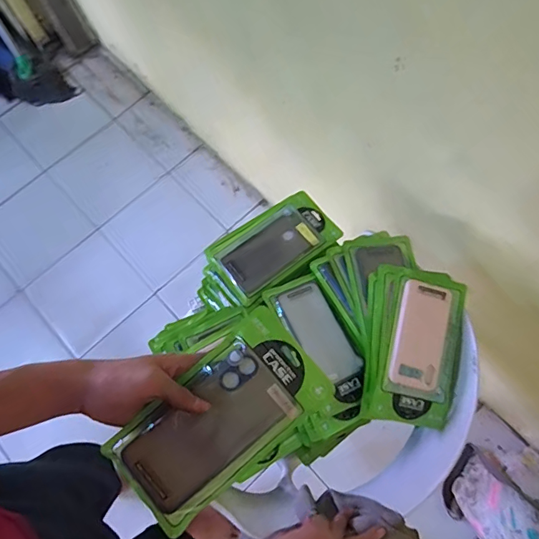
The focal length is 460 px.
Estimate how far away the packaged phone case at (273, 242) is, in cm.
78.2
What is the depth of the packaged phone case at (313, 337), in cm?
71.3
